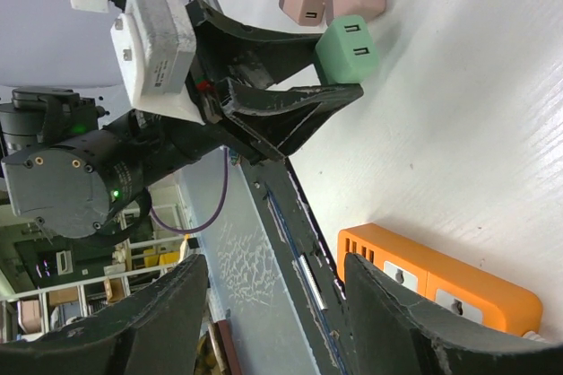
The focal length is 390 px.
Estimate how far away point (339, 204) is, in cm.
38.5
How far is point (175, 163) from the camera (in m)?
0.288
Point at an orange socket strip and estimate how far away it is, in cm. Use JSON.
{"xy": [487, 300], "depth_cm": 21.5}
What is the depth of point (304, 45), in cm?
29.2
